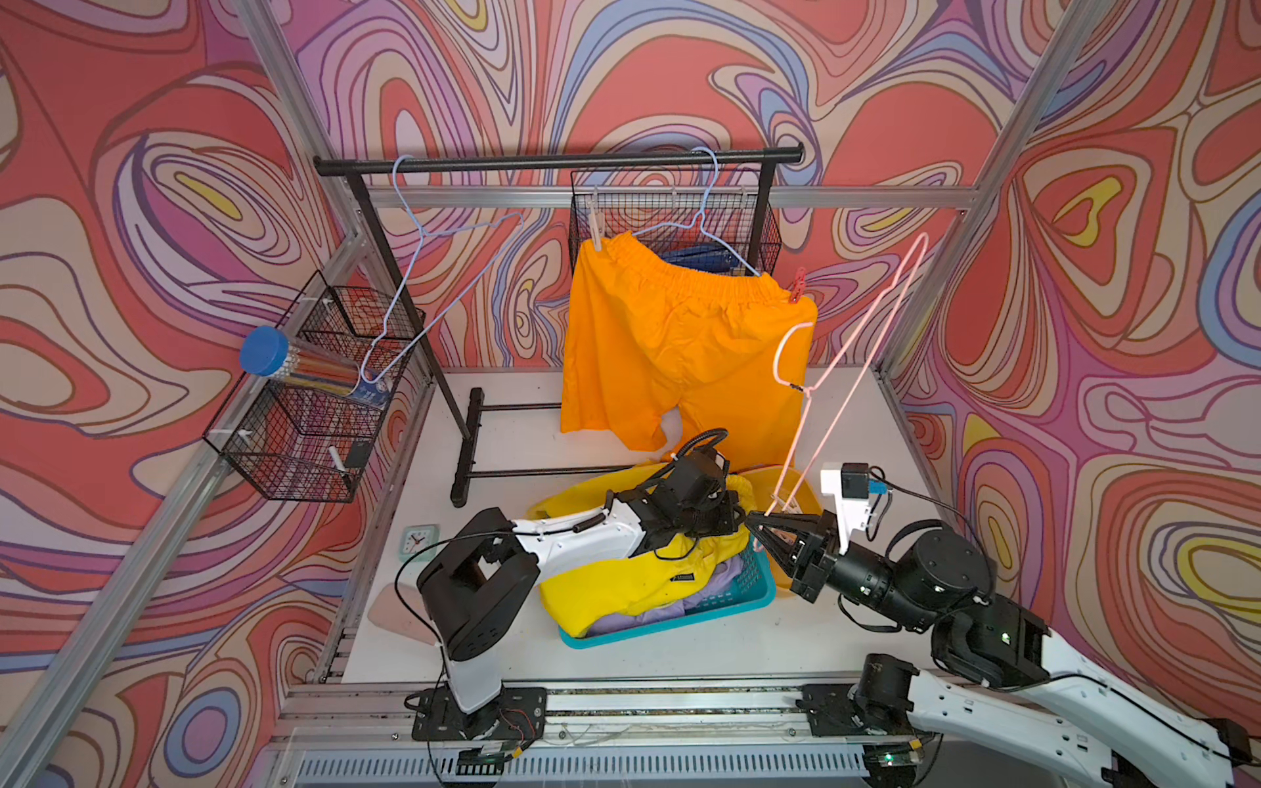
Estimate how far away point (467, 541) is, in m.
0.489
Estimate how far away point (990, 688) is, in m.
0.455
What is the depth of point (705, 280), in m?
0.734
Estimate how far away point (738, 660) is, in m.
0.806
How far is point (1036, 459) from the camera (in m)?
0.797
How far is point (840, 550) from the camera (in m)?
0.503
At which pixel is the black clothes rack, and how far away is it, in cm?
(472, 471), 104.3 cm
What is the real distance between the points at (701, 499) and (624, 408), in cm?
41.3
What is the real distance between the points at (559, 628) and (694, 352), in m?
0.488
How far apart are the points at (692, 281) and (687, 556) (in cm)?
42.7
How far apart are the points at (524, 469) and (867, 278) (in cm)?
86.4
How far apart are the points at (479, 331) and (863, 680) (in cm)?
103.7
